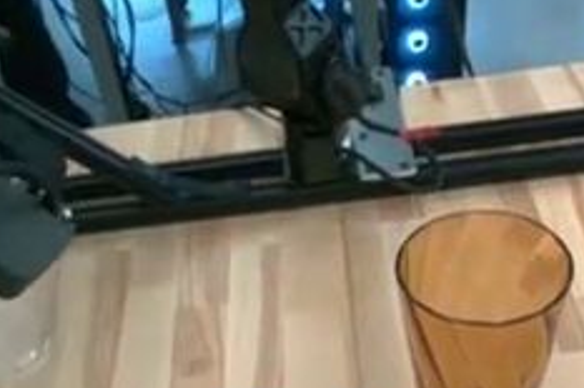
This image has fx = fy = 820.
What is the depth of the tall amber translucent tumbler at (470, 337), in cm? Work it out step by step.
Physical span ≈ 7.6 cm
Opposite edges: (408, 320), (548, 359)
Span in the image = √((548 - 408)² + (359 - 320)²) = 145 px
Distance = focal length · physical span / span in the image = 820 · 7.6 / 145 = 43.0 cm
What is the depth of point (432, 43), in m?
2.135
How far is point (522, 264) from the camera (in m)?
0.457
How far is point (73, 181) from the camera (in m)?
0.801
